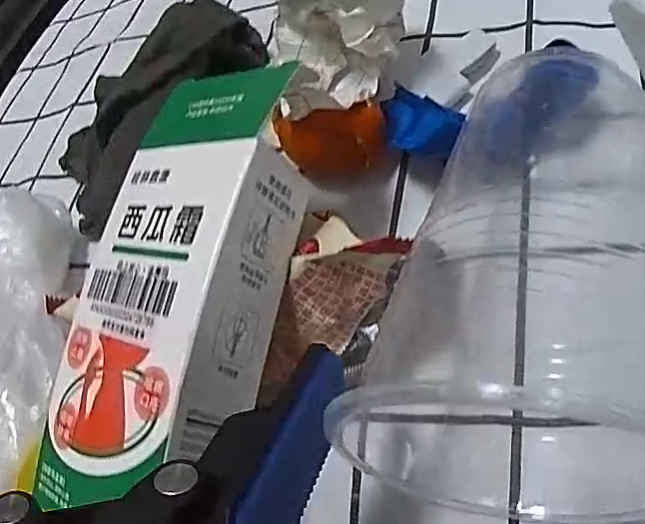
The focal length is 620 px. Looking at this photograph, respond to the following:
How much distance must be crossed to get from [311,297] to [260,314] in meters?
0.015

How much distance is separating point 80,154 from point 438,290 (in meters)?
0.216

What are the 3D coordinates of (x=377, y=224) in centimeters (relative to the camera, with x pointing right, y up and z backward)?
(1.7, 1.1, -18.3)

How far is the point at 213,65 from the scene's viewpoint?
206mm

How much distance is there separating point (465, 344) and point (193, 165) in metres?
0.083

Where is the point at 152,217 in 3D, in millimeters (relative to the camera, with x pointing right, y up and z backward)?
(-42, 10, -145)

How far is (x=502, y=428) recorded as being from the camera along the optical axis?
0.132 m

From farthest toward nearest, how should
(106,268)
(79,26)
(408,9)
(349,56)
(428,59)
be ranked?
1. (79,26)
2. (408,9)
3. (428,59)
4. (349,56)
5. (106,268)

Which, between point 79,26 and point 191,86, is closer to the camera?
point 191,86

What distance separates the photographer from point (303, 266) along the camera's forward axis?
144 mm

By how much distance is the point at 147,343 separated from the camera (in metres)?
0.129

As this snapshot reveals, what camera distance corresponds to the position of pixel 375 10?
17.4 cm

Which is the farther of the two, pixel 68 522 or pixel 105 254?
pixel 105 254

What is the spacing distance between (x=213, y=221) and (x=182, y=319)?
22 millimetres

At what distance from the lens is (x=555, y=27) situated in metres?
0.196

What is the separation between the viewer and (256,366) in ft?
0.435

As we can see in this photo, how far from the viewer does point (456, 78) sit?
197mm
